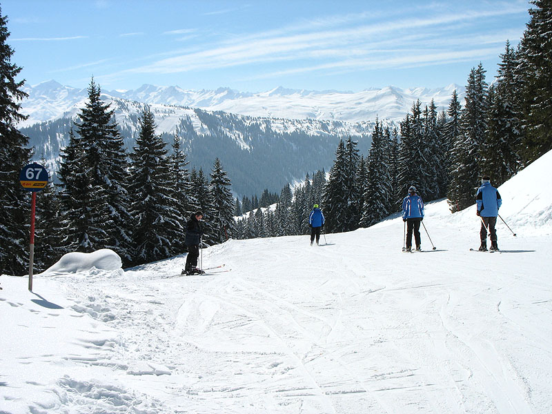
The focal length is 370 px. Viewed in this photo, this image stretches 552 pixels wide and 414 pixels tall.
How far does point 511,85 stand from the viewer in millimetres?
34531

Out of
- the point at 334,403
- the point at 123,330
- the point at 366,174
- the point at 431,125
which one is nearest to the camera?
the point at 334,403

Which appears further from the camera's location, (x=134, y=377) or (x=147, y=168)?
(x=147, y=168)

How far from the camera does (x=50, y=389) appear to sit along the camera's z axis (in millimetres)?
3455

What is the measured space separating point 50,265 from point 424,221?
24.8 metres

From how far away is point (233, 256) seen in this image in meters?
17.4

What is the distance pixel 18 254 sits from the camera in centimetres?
1930

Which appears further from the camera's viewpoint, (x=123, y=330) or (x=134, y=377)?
(x=123, y=330)

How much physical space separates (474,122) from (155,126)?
3507cm

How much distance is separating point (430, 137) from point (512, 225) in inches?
1822

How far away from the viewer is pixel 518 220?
48.9 ft

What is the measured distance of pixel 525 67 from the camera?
3166 cm

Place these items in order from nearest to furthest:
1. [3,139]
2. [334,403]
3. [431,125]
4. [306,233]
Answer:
[334,403]
[3,139]
[431,125]
[306,233]

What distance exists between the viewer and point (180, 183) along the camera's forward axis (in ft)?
118

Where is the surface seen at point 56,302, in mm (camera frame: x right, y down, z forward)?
(-3822, 1667, 6539)

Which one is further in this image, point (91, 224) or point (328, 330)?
point (91, 224)

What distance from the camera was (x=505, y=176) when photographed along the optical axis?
3403 centimetres

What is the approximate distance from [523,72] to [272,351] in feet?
118

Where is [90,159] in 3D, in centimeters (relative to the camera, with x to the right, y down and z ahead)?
(-1264, -326, 2548)

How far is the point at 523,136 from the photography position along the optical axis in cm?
3094

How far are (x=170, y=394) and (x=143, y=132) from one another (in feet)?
90.5

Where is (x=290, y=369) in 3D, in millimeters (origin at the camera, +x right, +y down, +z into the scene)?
(189, 2068, 4770)

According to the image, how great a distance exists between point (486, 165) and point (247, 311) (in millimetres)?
33953
